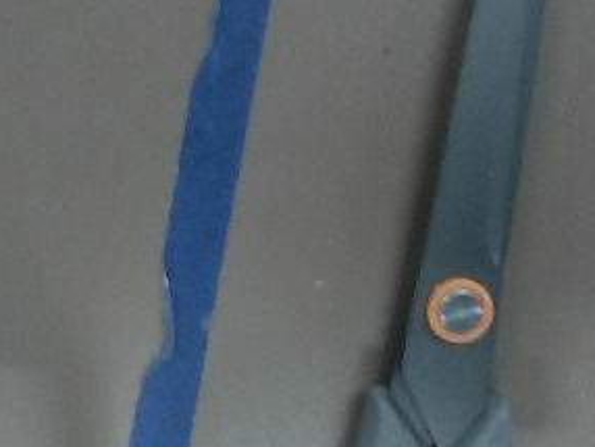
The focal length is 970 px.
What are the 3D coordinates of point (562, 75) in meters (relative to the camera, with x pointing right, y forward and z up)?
(0.043, 0.159, 0.024)

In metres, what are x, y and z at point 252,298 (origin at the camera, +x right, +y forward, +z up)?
(-0.007, 0.161, -0.012)

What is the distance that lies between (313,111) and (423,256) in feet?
0.10

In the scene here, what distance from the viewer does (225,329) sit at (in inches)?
6.36

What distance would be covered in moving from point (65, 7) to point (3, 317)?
0.168 ft

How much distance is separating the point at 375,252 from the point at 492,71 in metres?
0.04

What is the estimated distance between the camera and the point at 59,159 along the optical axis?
0.15 meters

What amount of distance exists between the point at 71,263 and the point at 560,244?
0.267 feet

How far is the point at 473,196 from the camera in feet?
0.51

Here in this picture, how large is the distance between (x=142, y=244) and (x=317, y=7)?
47 mm

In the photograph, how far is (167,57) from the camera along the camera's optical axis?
0.496ft

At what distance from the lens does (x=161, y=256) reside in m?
0.16

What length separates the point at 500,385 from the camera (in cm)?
16.9

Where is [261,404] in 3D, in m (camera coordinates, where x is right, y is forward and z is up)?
(-0.006, 0.165, -0.030)

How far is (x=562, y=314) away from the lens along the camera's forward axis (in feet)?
0.55

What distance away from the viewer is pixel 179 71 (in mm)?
152

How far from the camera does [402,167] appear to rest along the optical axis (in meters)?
0.16
